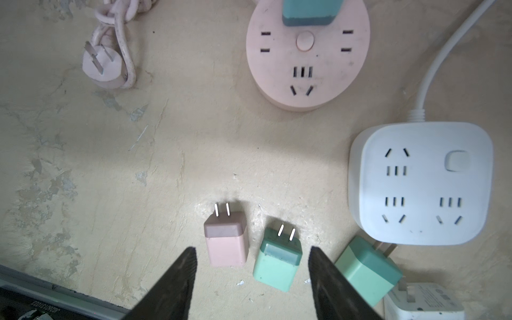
- Sorting by position in the frame with the highest in the image listed first, which of the round pink strip near column 304, row 91 or the green plug near column 276, row 260 comes first?
= the round pink strip
- Suppose you tipped the photo onto its side so its top edge faced right. Which of the white plug near column 424, row 302 or the round pink strip near column 304, row 91 would sit nearer the left edge?
= the white plug
- If the square white strip near column 420, row 183 is to end up where the green plug near column 276, row 260 is now, must it go right or left in the camera view?
= left
- If motion from the round pink strip near column 304, row 91's position to the pink plug near column 225, row 240's position continued one more equal step, would it end up to the right or left of the pink plug near column 225, row 240?
= left
- In top-left-origin pixel coordinates, would checking whether the y of the square white strip near column 420, row 183 is below the y of the pink plug near column 225, row 240 numerically return true?
= yes
- If you scanned the image starting at its right edge, which would you reach last, the round pink strip near column 304, row 91 or the square white strip near column 420, row 183?
= the round pink strip
